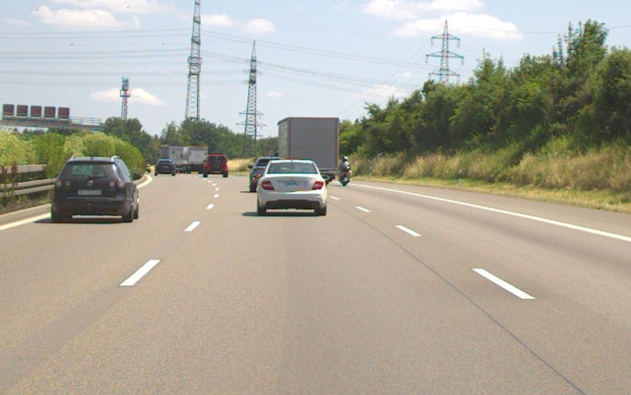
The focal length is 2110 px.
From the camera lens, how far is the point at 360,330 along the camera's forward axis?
60.3ft

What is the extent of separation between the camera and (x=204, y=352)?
53.4ft

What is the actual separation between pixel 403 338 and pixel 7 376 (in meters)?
4.36

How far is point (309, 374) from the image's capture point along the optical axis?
1473 cm

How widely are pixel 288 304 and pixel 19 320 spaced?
347 cm

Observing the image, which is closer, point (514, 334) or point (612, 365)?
point (612, 365)

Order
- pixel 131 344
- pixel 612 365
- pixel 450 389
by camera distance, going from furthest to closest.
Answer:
pixel 131 344 > pixel 612 365 > pixel 450 389

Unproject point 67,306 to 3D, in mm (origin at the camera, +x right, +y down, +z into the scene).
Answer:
(-2468, 1069, 20998)

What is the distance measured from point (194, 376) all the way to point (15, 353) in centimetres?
216

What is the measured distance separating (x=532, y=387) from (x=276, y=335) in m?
4.32

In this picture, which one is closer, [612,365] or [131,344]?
[612,365]

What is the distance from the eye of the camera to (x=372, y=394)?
13.8 metres

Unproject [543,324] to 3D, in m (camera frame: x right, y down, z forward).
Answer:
(2.07, 1.14, 19.06)

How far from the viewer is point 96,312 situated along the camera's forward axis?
65.9 feet

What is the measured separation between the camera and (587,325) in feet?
62.7

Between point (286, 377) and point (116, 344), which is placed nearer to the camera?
point (286, 377)

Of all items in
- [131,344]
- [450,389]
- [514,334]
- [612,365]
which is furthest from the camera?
[514,334]

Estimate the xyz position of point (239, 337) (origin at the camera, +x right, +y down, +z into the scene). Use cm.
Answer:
(-63, 117, 1772)

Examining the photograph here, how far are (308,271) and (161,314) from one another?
25.4 feet

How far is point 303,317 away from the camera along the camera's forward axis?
773 inches

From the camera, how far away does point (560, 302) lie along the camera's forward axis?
22.3 meters

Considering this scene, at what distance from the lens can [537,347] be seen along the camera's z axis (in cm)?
1683

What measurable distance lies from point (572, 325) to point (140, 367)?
5.40m
